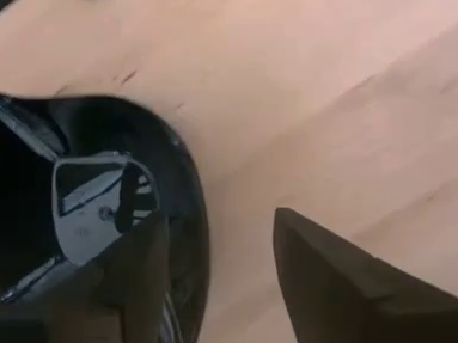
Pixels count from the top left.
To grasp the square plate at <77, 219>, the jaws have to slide left.
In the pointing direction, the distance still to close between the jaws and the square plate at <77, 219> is 2.2 cm.
